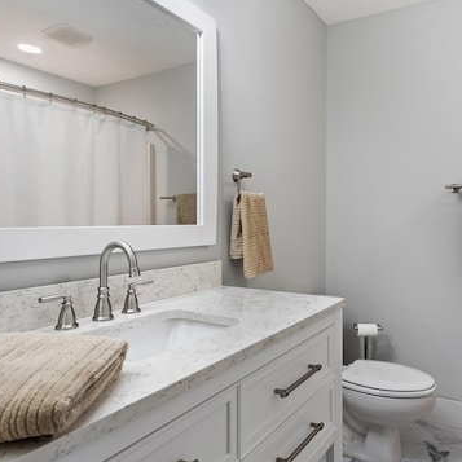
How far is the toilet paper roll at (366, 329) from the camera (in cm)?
219.9
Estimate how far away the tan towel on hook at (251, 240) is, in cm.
164.3
